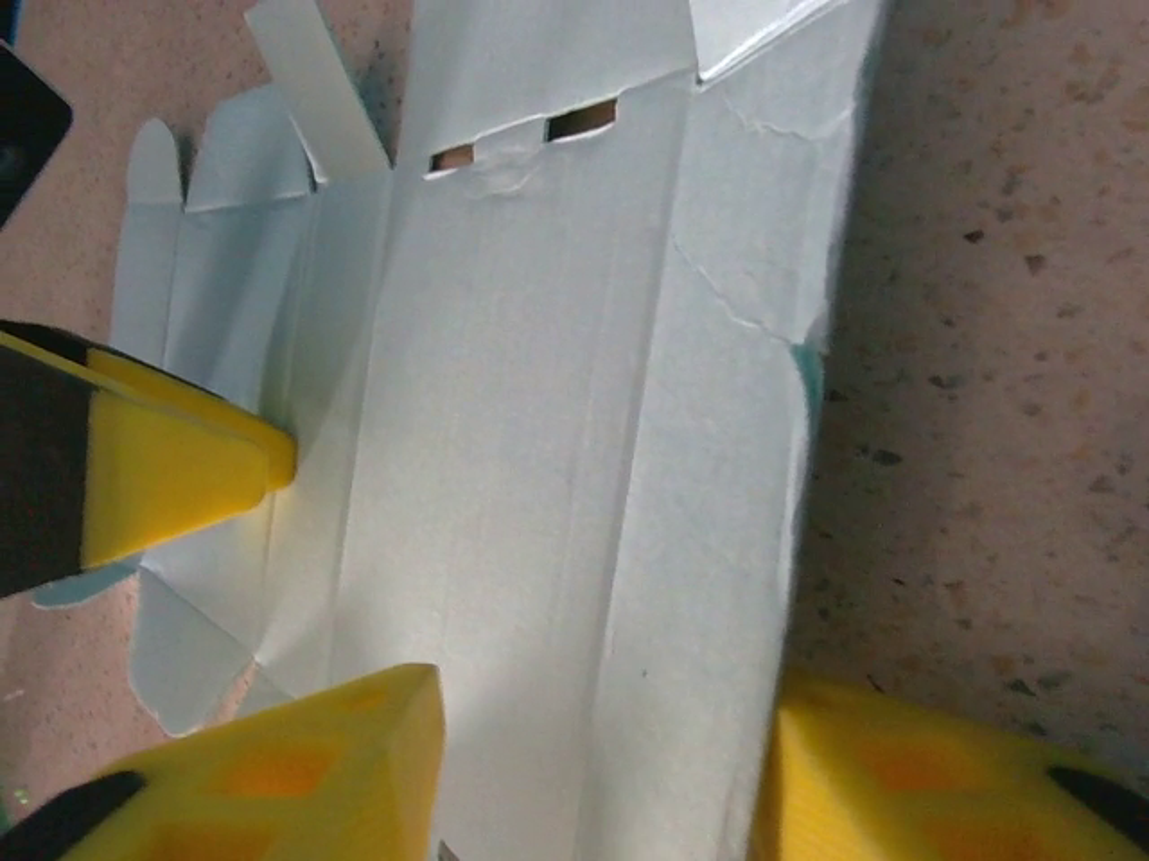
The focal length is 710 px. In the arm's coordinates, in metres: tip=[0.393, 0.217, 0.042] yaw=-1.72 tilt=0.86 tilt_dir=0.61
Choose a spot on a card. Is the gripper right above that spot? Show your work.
Card: pixel (541, 397)
Where the gripper would land: (647, 679)
Gap right in the image ≈ -0.030 m
Gap up in the image ≈ 0.047 m
Image right, in the arm's axes = (cos(yaw), sin(yaw)) = (cos(-1.72), sin(-1.72)) = (-0.149, -0.989)
Image up, in the arm's axes = (-sin(yaw), cos(yaw)) = (0.989, -0.149)
Move = gap right * image right + gap up * image up = -0.030 * (-0.149, -0.989) + 0.047 * (0.989, -0.149) = (0.051, 0.023) m
Goal = tip + move = (0.393, 0.217) + (0.051, 0.023) = (0.444, 0.240) m
Distance to move = sqrt(0.051^2 + 0.023^2) = 0.056 m
Lined up (within 0.02 m)? 0.056 >= 0.02, so no
